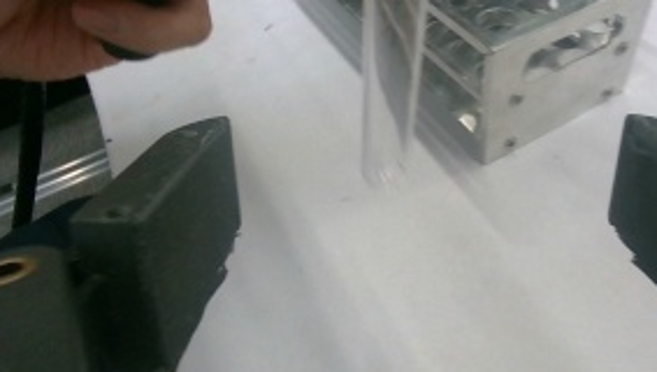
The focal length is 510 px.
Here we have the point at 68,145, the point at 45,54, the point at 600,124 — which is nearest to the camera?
the point at 45,54

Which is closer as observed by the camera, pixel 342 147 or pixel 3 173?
pixel 342 147

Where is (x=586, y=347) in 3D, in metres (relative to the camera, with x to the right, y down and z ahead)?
(0.102, 0.064, 0.192)

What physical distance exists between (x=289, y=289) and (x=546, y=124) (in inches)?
6.23

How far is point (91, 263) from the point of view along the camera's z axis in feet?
0.248

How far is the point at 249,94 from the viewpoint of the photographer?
332mm

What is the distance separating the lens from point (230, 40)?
0.377 m

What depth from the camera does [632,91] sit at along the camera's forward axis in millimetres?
272

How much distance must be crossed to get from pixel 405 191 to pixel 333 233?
0.043 meters

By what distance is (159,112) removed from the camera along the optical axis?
13.22 inches

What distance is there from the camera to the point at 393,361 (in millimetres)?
205

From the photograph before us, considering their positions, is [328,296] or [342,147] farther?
[342,147]

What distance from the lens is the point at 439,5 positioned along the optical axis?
23.3 cm

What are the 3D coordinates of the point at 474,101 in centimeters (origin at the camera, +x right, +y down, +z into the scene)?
(7.3, -4.2, 24.3)

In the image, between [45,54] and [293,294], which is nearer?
[45,54]

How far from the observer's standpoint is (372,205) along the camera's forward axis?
25.7 cm

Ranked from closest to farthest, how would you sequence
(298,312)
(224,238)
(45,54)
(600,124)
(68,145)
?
(224,238) → (45,54) → (298,312) → (600,124) → (68,145)

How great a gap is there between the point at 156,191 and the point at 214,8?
0.368 meters

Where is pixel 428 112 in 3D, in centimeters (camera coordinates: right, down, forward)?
(5.9, -4.3, 29.1)

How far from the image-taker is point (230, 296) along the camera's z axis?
0.785ft

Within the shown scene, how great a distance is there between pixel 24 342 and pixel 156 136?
0.276 meters

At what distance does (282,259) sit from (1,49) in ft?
0.455

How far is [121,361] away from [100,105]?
1.007 ft
